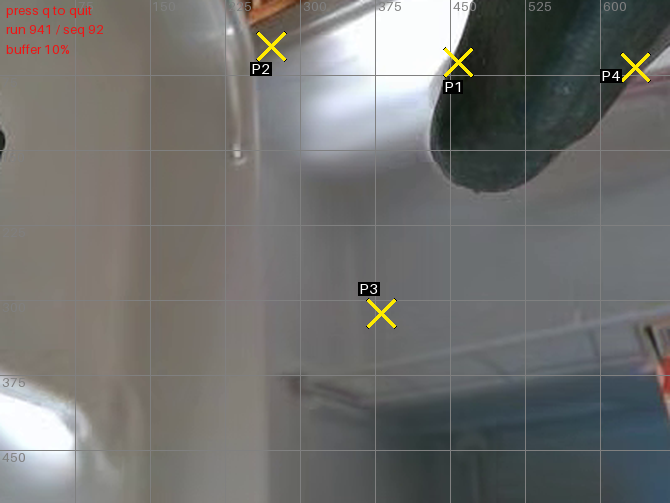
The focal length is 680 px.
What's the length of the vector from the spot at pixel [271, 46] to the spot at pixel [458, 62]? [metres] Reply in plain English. Somewhere around 0.367 m.
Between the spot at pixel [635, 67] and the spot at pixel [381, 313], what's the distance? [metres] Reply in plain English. 0.483 m
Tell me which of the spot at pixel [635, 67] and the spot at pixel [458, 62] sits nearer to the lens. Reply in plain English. The spot at pixel [635, 67] is the nearer one.
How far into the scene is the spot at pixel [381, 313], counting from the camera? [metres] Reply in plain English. It's about 0.546 m away.
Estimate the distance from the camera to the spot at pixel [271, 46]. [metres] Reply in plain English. Roughly 0.440 m.
